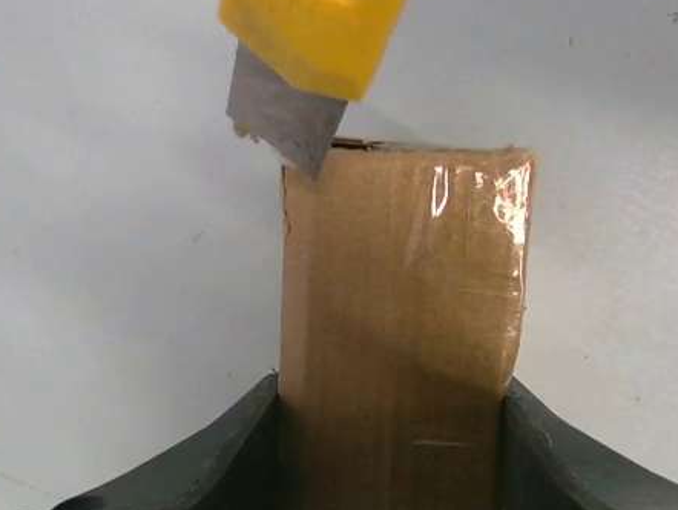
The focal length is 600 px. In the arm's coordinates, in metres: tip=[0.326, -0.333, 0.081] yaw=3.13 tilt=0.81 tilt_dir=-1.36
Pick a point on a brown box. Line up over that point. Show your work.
Brown box: pixel (405, 241)
Where the gripper would land: (395, 371)
Offset right in the picture ≈ 0.009 m
Offset up in the picture ≈ 0.032 m
Picture right, in the arm's axes = (cos(yaw), sin(yaw)) = (cos(3.13), sin(3.13)) = (-1.000, 0.012)
Picture up, in the arm's axes = (-sin(yaw), cos(yaw)) = (-0.012, -1.000)
Move = offset right × picture right + offset up × picture up = 0.009 × (-1.000, 0.012) + 0.032 × (-0.012, -1.000) = (-0.009, -0.032) m
Goal = tip + move = (0.326, -0.333) + (-0.009, -0.032) = (0.317, -0.365) m
Length of the move = √((-0.009)² + (-0.032)²) = 0.033 m
Already lined up (within 0.02 m)? 0.033 ≥ 0.02, so no
